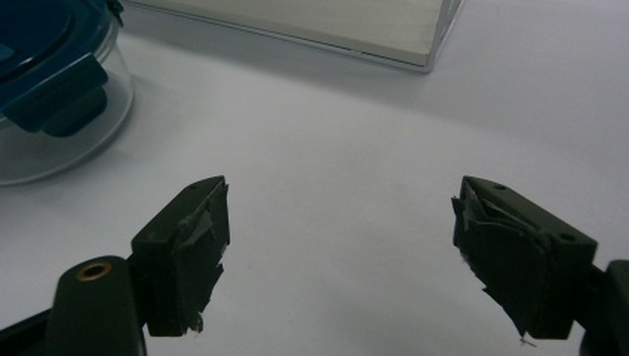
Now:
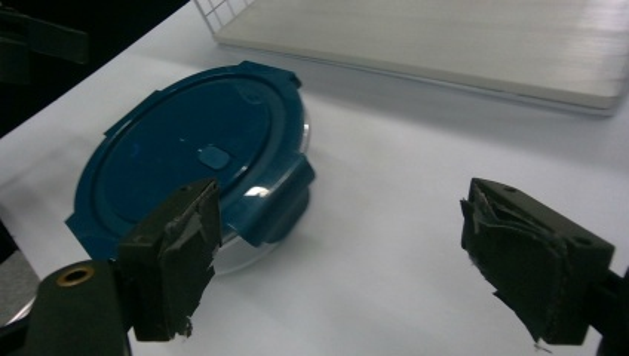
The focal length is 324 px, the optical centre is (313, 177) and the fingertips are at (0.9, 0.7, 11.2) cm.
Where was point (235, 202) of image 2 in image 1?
[10, 86]
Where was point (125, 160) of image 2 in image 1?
out of view
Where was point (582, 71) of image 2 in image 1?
[408, 35]
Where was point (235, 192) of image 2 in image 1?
[14, 80]
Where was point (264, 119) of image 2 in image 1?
[64, 24]
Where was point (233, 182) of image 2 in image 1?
[14, 71]
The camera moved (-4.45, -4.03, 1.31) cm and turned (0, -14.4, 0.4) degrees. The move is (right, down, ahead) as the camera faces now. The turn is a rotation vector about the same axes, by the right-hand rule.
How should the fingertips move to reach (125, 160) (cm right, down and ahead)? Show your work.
In image 1: out of view, so can't triangulate
Depth ≈ 19.7 cm
Right of the camera ≈ -11.6 cm
Down from the camera ≈ -1.0 cm
From the fingertips = (right, down, depth) − fingertips = (-11.6, -1.0, 19.7) − (0.9, 0.7, 11.2) = (-12.5, -1.7, 8.5) cm
If I closed now, would that point be between the fingertips? no
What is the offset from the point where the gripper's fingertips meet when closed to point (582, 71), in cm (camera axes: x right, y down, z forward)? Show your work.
In image 1: (408, 35)
Lens distortion: small
Corrected for the turn = (408, 35) rotated by (0, 14.4, -0.4) degrees = (505, 17)
Shift in x = 505 − 582 = -77 px
Pixels from centre = 505 − 313 = 192 px
Depth = (focal length × move right − pixels from centre × move ahead) ÷ shift = (324 × (-4.45) − 192 × 1.31) ÷ (-77) = (-1441.8 − 251.52) ÷ (-77) = -1693.32 ÷ (-77) = 22.0 cm
Right of the camera ≈ 18.5 cm
Down from the camera ≈ -7.2 cm
From the fingertips = (right, down, depth) − fingertips = (18.5, -7.2, 22.0) − (0.9, 0.7, 11.2) = (17.6, -7.9, 10.8) cm
If I closed now, would that point be between the fingertips? no
